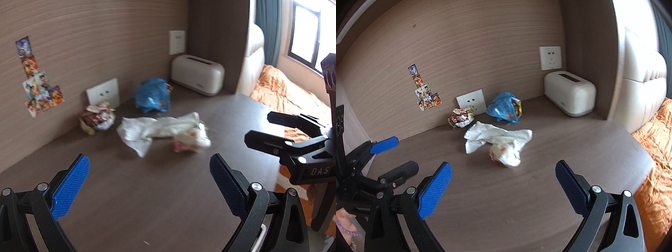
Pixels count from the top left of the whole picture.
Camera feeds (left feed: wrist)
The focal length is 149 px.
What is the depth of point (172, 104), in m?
0.412
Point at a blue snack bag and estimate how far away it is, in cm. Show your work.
Position in the image: (154, 95)
Opposite edges: (134, 96), (169, 94)
Size in the image = sqrt((169 - 134)^2 + (96 - 94)^2) = 35 px
Physical size ≈ 8.3 cm
Distance from the camera = focal length * physical size / size in the image = 149 * 8.3 / 35 = 35.3 cm
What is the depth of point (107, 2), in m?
0.248
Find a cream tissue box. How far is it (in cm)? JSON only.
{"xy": [197, 78], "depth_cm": 43.4}
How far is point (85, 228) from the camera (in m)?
0.161
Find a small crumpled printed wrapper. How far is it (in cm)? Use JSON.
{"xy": [97, 118], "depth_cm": 30.2}
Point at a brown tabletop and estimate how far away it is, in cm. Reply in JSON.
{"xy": [148, 195], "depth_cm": 21.2}
